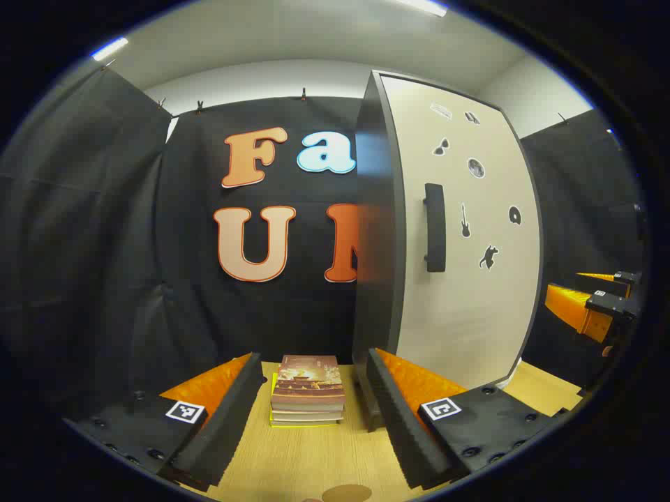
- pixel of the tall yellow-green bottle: Not visible.
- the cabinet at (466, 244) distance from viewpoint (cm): 33.2
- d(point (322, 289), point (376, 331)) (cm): 37.9
